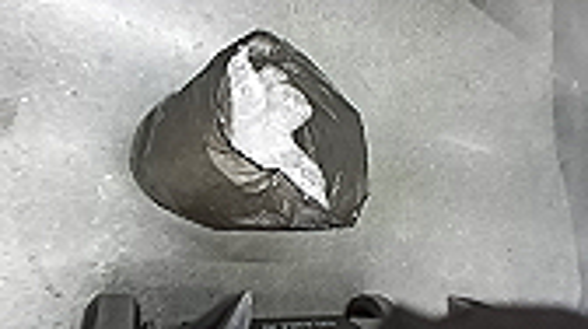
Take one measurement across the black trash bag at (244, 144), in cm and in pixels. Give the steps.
Actual span ~ 26.6 cm
Edge pixels: (189, 83), (320, 229)
Span in pixels = sqrt((320 - 189)**2 + (229 - 83)**2) = 196 px
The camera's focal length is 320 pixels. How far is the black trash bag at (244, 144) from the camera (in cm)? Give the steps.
Depth = focal length * actual span / span in pixels = 320 * 26.6 / 196 = 43.4 cm
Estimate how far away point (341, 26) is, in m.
0.812
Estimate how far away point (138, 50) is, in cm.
58.0
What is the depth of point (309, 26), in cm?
76.3
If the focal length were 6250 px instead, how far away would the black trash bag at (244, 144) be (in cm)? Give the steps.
Depth = focal length * actual span / span in pixels = 6250 * 26.6 / 196 = 848.2 cm
